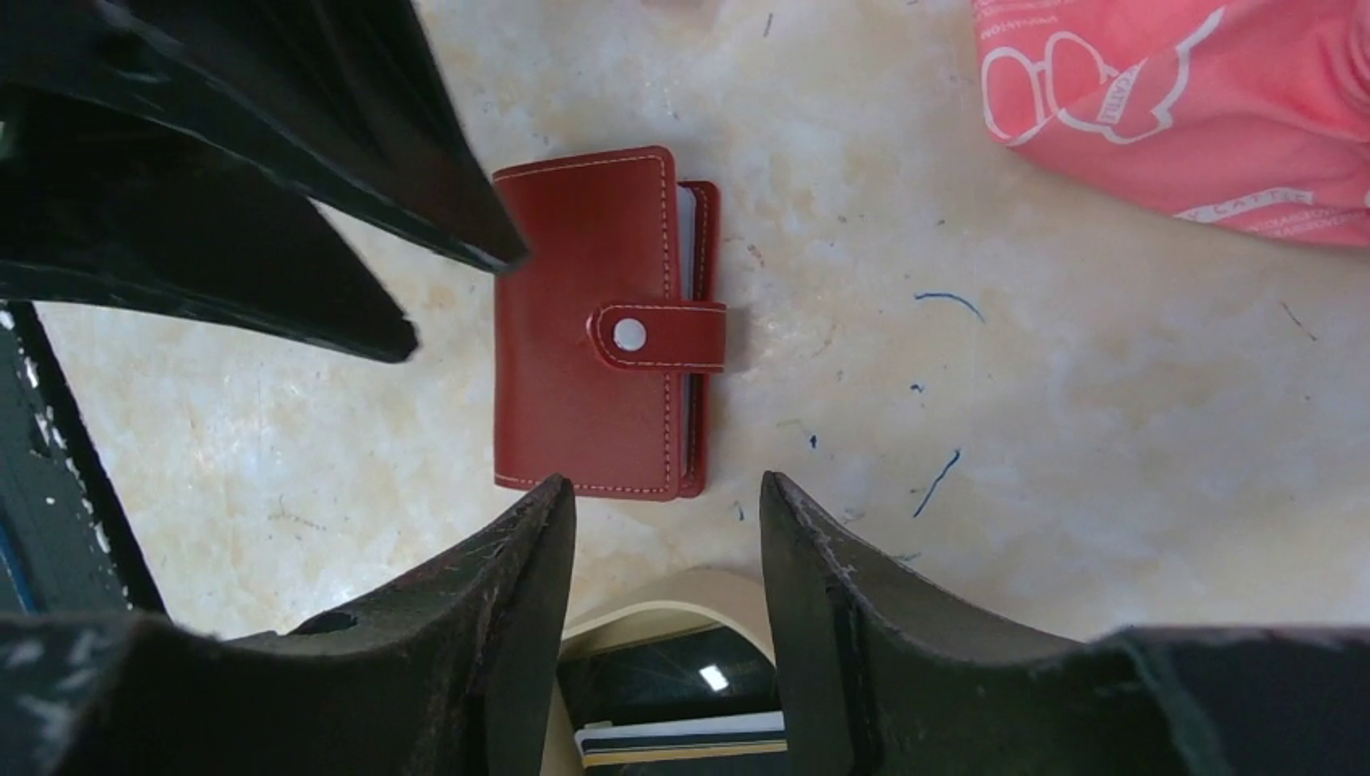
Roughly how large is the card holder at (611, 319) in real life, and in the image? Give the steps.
Physical size ≈ 10.5 cm
Opposite edges: (610, 152), (610, 497)
Size in the image = 497 - 152 = 345 px
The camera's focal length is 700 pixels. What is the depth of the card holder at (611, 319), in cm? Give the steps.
Depth = focal length * physical size / size in the image = 700 * 10.5 / 345 = 21.3 cm
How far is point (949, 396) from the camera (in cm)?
20.9
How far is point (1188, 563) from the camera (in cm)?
19.0
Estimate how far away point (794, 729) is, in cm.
10.8
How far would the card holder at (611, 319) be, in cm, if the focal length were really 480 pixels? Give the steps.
Depth = focal length * physical size / size in the image = 480 * 10.5 / 345 = 14.6 cm
